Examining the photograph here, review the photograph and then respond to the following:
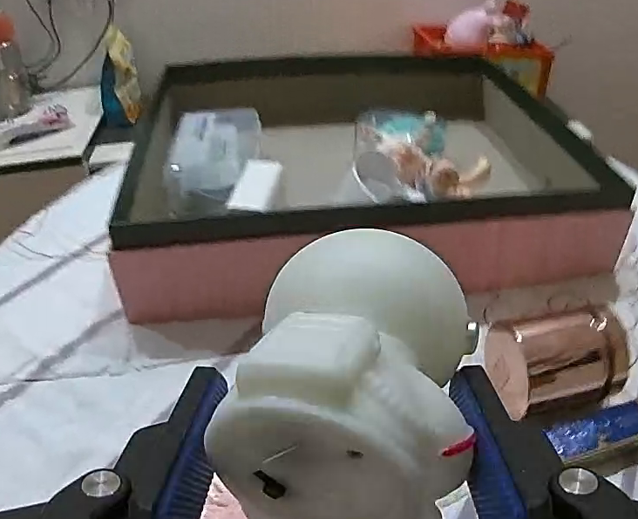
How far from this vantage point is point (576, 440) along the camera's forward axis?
0.626ft

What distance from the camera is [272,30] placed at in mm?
1284

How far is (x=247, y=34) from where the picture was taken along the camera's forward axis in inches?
50.38

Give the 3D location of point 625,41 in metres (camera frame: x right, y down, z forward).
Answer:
(0.971, -0.686, 1.402)

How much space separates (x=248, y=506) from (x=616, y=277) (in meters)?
0.270

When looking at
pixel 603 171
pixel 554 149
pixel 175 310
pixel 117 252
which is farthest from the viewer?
pixel 554 149

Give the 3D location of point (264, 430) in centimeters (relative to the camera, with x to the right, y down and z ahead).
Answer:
(-0.9, 2.8, 8.5)

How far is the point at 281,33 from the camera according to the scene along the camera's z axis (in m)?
1.291

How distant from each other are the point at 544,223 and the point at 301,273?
19.0cm

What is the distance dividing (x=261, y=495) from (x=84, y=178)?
3.559 feet

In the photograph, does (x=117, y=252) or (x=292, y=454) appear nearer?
(x=292, y=454)

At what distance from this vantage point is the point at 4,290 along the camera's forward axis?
0.898 ft

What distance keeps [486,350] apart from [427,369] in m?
0.135

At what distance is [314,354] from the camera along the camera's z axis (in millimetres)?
86

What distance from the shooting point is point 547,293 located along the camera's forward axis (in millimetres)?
278

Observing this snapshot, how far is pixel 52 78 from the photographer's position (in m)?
1.240

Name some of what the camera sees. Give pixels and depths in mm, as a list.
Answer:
- white figurine (347, 382): 83 mm
- copper cylinder (556, 356): 197 mm
- striped bedsheet (42, 365): 233 mm
- blue flat box (608, 430): 193 mm

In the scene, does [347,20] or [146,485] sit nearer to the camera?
[146,485]
